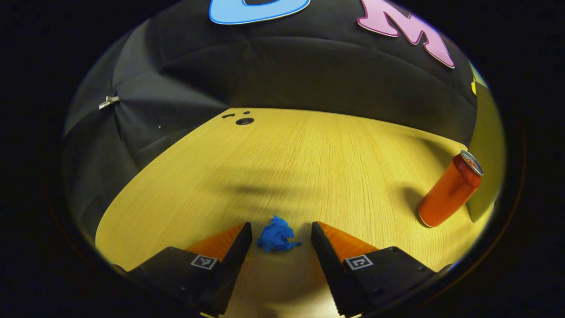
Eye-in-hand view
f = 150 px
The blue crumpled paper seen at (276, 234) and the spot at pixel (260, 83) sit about 426 mm from each other.
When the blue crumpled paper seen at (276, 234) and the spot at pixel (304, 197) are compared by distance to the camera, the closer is the blue crumpled paper seen at (276, 234).
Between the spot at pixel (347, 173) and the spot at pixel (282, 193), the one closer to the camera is the spot at pixel (282, 193).
